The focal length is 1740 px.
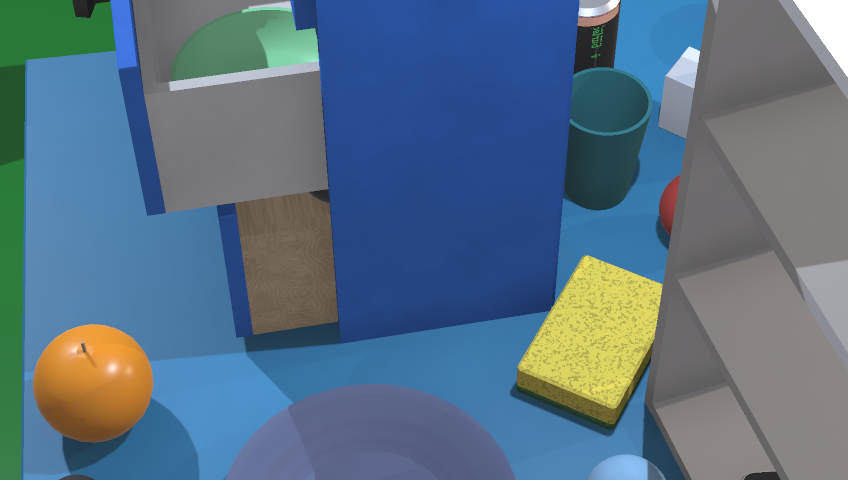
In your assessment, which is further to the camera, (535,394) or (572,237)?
(572,237)

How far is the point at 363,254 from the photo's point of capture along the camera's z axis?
3.820 feet

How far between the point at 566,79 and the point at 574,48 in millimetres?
23

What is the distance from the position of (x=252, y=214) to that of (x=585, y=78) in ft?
0.875

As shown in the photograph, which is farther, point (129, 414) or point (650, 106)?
point (650, 106)

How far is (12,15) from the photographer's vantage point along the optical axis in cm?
276.3

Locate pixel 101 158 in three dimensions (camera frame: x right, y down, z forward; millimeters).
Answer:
(-250, -63, 1351)

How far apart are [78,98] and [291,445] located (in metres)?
0.387

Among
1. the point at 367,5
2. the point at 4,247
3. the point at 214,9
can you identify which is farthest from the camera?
the point at 4,247

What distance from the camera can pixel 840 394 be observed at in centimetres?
102.1

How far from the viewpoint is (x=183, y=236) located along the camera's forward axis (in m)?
1.300

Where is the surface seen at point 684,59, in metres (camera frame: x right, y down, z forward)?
(0.200, -0.138, 1.335)

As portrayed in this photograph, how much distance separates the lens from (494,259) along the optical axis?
3.921 ft

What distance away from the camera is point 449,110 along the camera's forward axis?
1.073 meters

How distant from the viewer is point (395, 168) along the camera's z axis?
1105 millimetres

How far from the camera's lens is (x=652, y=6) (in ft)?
4.780

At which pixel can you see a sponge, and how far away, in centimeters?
[593,343], 119.9 centimeters

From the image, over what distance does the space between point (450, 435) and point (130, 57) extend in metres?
0.339
